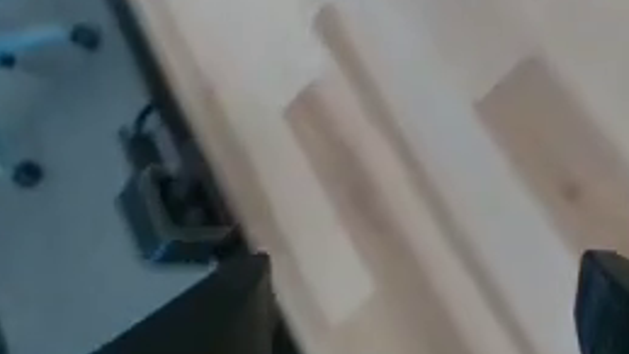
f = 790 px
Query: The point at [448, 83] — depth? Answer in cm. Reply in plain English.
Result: Roughly 35.8 cm from the viewpoint.
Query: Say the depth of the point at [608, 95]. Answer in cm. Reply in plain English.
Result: I'd say 31.0 cm.
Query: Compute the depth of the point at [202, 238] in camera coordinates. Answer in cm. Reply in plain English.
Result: 40.4 cm or so.
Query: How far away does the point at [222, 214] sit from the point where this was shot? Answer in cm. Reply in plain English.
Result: Estimated at 42.4 cm.
